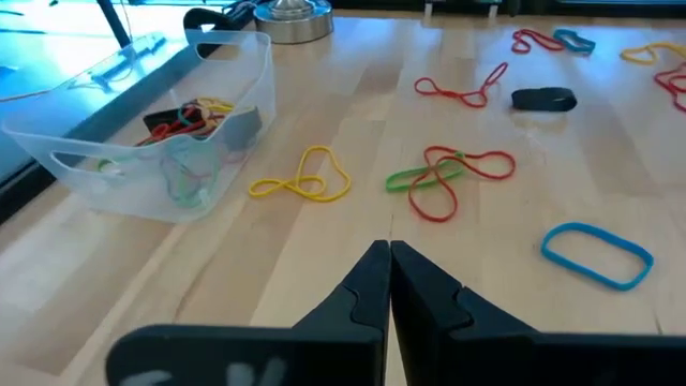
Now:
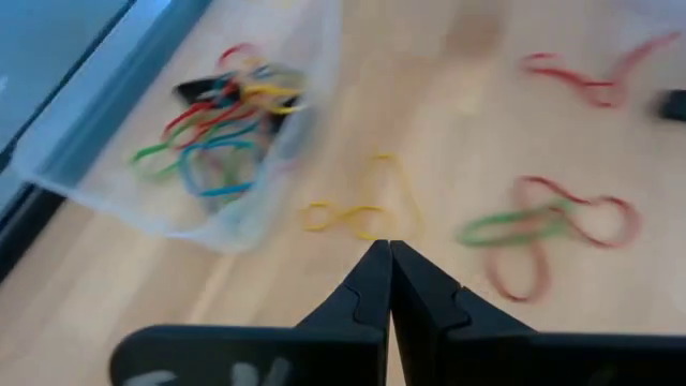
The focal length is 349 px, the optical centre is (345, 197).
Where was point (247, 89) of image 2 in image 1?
[206, 115]
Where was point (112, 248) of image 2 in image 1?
[70, 233]
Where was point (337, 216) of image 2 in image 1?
[280, 187]
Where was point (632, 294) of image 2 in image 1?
[525, 204]
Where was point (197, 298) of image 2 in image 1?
[151, 257]
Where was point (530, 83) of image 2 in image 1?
[422, 100]
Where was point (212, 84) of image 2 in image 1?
[177, 112]
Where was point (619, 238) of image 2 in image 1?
[507, 173]
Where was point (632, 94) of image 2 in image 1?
[494, 99]
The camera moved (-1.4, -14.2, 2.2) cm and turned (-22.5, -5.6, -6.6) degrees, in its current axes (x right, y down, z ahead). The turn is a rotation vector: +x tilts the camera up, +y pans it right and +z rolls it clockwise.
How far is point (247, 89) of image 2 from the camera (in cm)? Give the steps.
In image 1: (206, 115)
Lens distortion: small
Corrected for the turn = (206, 115) rotated by (22.5, 5.6, 6.6) degrees = (241, -65)
Shift in y = -65 - 89 = -154 px
Pixels from centre = -65 - 197 = -262 px
Depth = (focal length * move down - pixels from centre * move ahead) / shift = (349 * (-14.2) - (-262) * 2.2) / (-154) = (-4955.8 - (-576.4)) / (-154) = -4379.4 / (-154) = 28.4 cm
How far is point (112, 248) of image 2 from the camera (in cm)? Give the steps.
In image 1: (70, 233)
Lens distortion: small
Corrected for the turn = (70, 233) rotated by (22.5, 5.6, 6.6) degrees = (114, 65)
Shift in y = 65 - 248 = -183 px
Pixels from centre = 65 - 197 = -132 px
Depth = (focal length * move down - pixels from centre * move ahead) / shift = (349 * (-14.2) - (-132) * 2.2) / (-183) = (-4955.8 - (-290.4)) / (-183) = -4665.4 / (-183) = 25.5 cm
